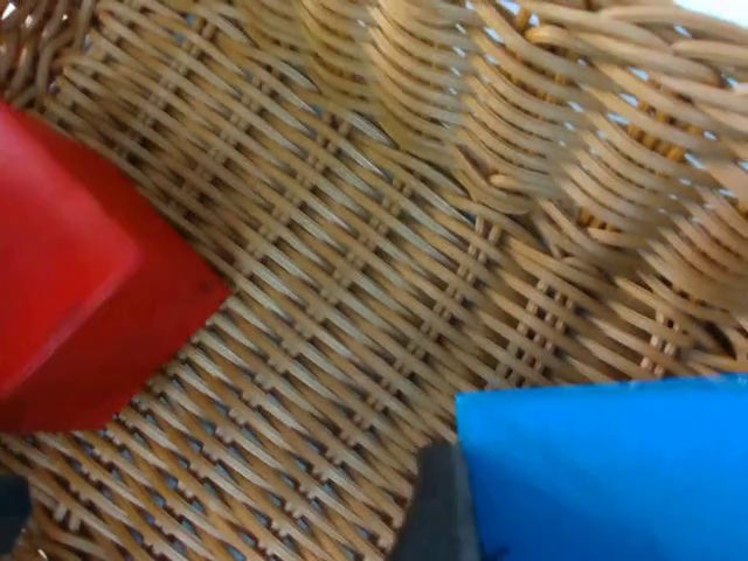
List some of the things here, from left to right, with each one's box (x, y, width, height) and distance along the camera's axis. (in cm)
- red block: [0, 105, 228, 327], 13.6 cm
- wicker basket: [0, 0, 748, 561], 18.0 cm

